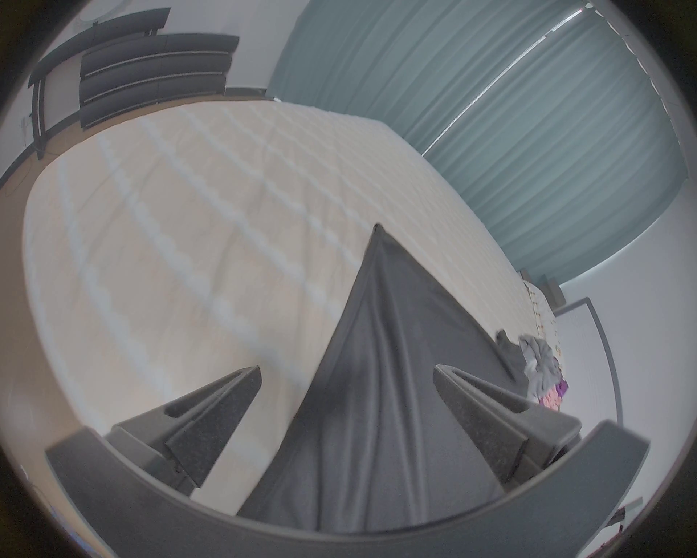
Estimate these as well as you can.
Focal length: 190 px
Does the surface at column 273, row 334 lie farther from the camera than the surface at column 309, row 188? no
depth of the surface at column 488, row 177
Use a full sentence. The z-distance from the camera to the surface at column 488, row 177 is 105.5 centimeters.
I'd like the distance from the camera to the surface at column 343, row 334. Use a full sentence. The surface at column 343, row 334 lies at roughly 18.4 centimeters from the camera.
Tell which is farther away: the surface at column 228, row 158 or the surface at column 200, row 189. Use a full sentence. Of the two, the surface at column 228, row 158 and the surface at column 200, row 189, the farther is the surface at column 228, row 158.
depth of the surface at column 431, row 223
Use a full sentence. From where the picture was taken, the surface at column 431, row 223 is about 45.3 centimeters away.
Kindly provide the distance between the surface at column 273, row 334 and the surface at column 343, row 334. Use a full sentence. As the crow flies, the surface at column 273, row 334 to the surface at column 343, row 334 is 6.7 centimeters.
